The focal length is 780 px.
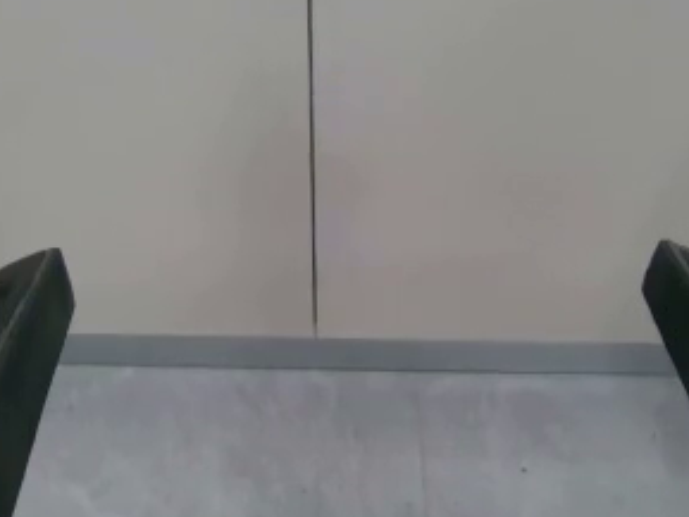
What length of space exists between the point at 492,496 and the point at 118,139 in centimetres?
57.4

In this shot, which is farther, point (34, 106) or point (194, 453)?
point (194, 453)

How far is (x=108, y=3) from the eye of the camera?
25.34 inches

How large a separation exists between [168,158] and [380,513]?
46.2cm

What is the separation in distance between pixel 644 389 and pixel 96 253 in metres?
0.70

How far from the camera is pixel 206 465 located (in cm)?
91.5

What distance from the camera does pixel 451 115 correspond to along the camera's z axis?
720mm

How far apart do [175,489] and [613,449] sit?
20.89 inches

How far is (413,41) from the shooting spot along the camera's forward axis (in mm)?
672

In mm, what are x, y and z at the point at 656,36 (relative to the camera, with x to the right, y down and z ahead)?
(260, -185, 672)

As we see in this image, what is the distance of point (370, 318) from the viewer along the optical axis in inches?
35.51

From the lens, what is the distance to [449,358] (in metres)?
1.01

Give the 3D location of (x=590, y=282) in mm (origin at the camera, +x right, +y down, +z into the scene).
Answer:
(267, 27, 865)

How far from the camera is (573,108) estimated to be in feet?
2.35

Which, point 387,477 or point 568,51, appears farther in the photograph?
point 387,477

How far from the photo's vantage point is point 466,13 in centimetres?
65.5

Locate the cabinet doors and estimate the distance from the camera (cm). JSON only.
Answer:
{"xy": [141, 82], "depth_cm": 69.2}

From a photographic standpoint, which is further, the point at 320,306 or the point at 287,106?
the point at 320,306
